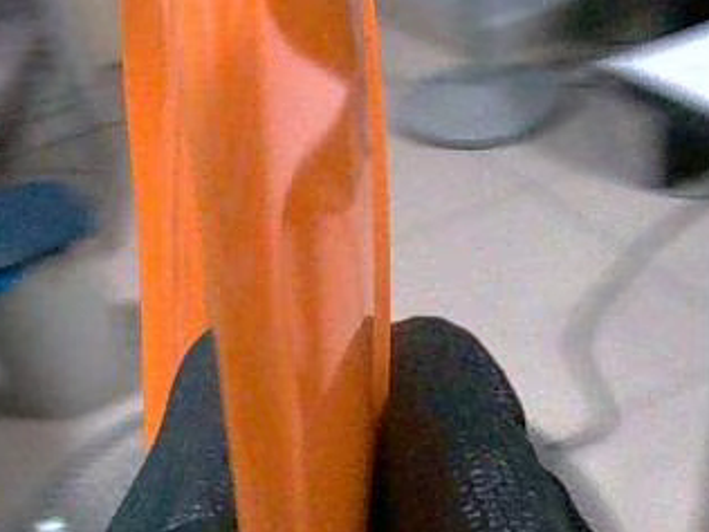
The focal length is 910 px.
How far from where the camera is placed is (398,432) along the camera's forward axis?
0.239 feet

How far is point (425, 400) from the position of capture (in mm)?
74

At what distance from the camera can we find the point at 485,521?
0.063m

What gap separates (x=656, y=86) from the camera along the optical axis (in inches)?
18.15

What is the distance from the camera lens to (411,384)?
0.077 meters

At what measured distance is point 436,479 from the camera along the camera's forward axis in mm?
67

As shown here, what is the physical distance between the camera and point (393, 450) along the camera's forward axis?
7.2 centimetres

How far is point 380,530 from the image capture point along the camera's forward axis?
6.9 cm

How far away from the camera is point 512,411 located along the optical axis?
7.7cm
